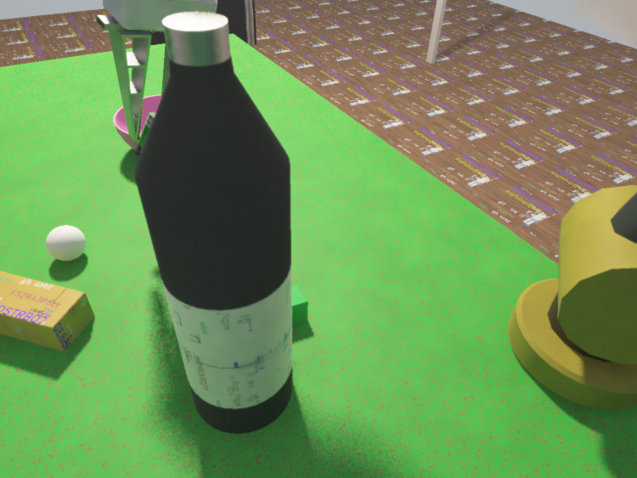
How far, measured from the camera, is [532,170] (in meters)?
2.399

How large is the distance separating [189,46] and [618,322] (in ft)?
1.188

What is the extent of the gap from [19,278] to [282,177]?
1.153ft

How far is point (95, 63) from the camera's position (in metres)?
0.995

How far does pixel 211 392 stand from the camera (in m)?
0.355

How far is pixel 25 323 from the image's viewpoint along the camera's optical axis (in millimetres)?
431

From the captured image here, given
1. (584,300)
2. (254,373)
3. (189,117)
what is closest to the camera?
(189,117)

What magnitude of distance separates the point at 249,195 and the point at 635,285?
0.289 metres

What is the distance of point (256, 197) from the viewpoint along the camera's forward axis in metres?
0.248

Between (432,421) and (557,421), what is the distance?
11.0cm

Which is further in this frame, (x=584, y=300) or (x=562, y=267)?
(x=562, y=267)

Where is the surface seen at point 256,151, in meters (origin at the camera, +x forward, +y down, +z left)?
(0.247, -0.046, 0.032)

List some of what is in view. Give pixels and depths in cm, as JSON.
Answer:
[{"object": "bottle", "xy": [221, 229], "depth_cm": 25.0}, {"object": "ball", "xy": [65, 243], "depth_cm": 51.6}]

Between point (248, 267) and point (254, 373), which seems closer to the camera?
point (248, 267)

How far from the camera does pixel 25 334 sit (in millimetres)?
446

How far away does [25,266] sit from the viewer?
532 mm

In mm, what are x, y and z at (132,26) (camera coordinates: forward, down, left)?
(400, -180, 157)

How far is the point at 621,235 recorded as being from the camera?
362 mm
